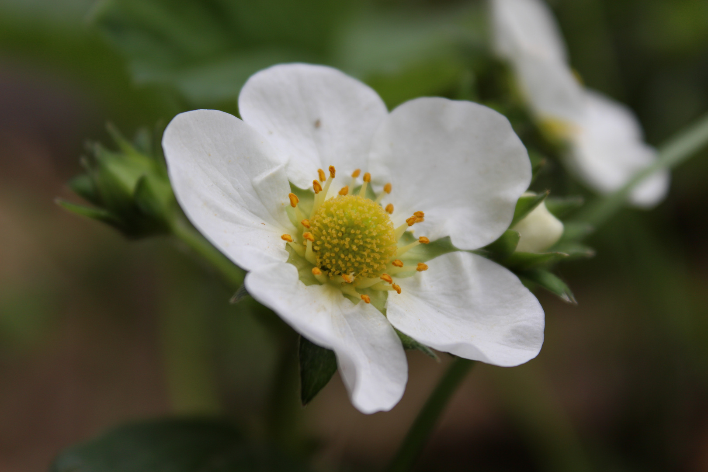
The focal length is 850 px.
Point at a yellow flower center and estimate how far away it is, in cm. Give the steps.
Location: (352, 239)
Opposite edges: (289, 194), (403, 275)
Span in pixels = √((403 - 289)² + (275 - 194)²) = 140 px
Actual span ≈ 1.0 cm
Distance from the camera = focal length · actual span / span in pixels = 850 · 1.0 / 140 = 6.1 cm
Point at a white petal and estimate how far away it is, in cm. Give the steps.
Location: (339, 334)
Opposite edges: (258, 267), (403, 390)
Span in pixels = √((403 - 258)² + (390 - 267)²) = 190 px
Actual span ≈ 1.2 cm
Distance from the camera = focal length · actual span / span in pixels = 850 · 1.2 / 190 = 5.4 cm
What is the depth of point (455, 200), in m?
0.062
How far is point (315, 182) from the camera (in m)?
0.061
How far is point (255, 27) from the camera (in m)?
0.091
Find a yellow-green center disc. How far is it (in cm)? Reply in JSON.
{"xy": [352, 236], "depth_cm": 6.1}
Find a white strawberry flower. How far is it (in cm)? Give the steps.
Location: (363, 219)
Opposite edges: (188, 112), (542, 335)
Span in pixels = √((542 - 188)² + (335 - 112)²) = 418 px
Actual span ≈ 3.0 cm
Distance from the camera = focal length · actual span / span in pixels = 850 · 3.0 / 418 = 6.1 cm
